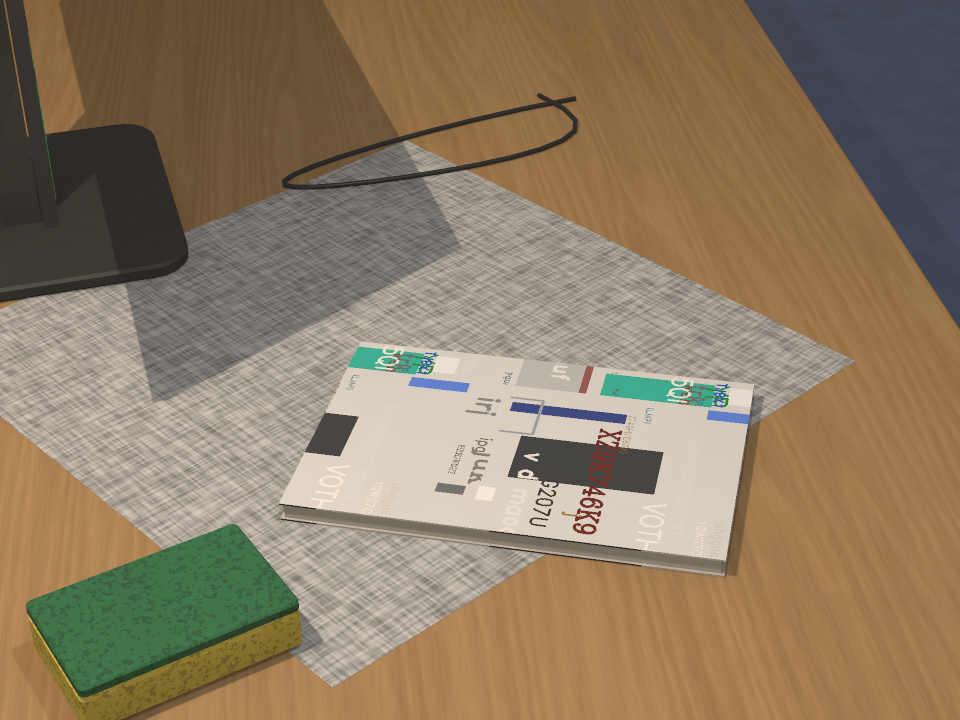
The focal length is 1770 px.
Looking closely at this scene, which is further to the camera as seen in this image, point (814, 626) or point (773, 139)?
point (773, 139)

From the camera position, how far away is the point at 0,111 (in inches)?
45.21

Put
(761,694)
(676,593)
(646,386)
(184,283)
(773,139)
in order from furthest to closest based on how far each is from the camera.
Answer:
(773,139)
(184,283)
(646,386)
(676,593)
(761,694)

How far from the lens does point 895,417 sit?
1.011 meters

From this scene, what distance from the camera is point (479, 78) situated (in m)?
1.404

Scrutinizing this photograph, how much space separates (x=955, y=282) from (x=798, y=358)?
159.7cm

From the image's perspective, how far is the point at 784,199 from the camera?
122.9cm

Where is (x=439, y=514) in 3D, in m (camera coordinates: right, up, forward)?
(-0.021, -0.081, 0.926)

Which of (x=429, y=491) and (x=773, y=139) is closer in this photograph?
(x=429, y=491)

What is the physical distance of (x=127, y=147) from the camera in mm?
1289

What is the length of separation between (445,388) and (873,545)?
10.24 inches

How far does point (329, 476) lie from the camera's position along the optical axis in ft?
3.131

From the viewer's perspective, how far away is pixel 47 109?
1.368 metres

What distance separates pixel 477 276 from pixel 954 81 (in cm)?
221.5

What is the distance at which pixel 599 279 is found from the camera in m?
1.143

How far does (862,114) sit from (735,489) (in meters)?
2.222

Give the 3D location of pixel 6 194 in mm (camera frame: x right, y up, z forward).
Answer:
(-316, 110, 1180)
